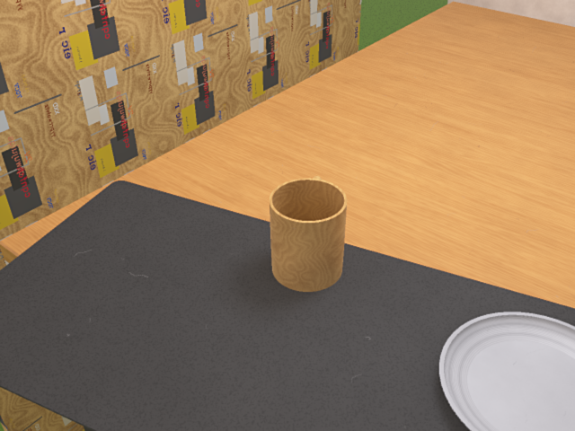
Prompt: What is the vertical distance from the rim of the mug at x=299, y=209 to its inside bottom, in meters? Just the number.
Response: 0.077

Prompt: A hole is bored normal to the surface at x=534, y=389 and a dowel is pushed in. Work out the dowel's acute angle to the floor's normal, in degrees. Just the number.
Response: 0

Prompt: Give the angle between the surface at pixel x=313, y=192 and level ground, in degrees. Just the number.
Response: 90

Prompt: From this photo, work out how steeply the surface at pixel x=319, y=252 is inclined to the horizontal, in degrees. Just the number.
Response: 90

